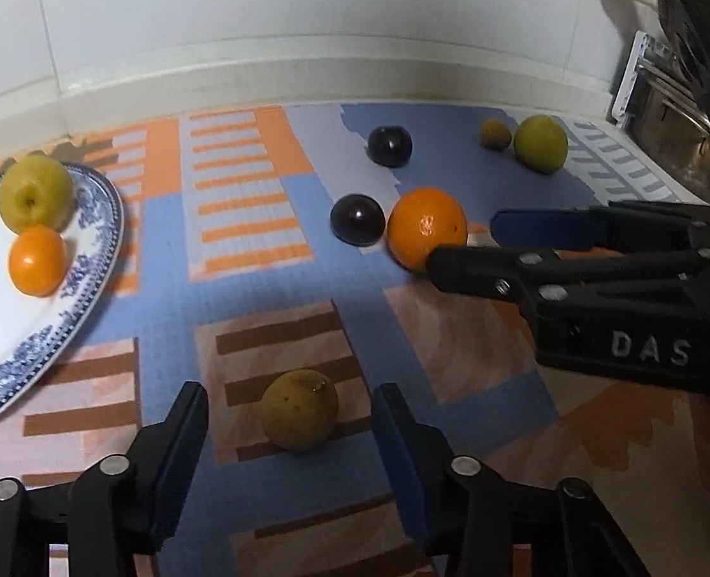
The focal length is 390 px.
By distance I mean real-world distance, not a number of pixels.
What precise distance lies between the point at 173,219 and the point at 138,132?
0.12 m

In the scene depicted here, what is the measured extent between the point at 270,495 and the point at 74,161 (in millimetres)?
276

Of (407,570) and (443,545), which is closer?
(443,545)

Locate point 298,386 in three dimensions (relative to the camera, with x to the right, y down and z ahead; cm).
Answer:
(-1.7, 3.1, 12.0)

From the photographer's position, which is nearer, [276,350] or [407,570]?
[407,570]

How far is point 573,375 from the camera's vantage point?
6.49 inches

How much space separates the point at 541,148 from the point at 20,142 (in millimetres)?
450

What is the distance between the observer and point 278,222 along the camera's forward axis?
20.8 cm

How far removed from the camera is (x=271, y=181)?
0.768ft

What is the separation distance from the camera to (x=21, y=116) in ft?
0.73

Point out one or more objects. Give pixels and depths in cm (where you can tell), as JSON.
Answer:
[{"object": "small brown-yellow fruit", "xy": [300, 410], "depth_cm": 11.6}, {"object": "yellow-green apple", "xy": [34, 194], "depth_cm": 15.3}, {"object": "dish rack", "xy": [663, 108]}, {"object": "patterned mat", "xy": [166, 305], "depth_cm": 16.1}]

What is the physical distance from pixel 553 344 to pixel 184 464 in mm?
97

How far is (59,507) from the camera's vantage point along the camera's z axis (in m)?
0.06

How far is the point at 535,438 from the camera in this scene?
14.1 cm

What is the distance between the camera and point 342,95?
34.5 cm

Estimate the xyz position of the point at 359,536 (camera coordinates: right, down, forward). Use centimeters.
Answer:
(0.4, 8.0, 11.0)

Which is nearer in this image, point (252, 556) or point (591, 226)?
point (252, 556)

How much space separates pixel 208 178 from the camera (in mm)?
230
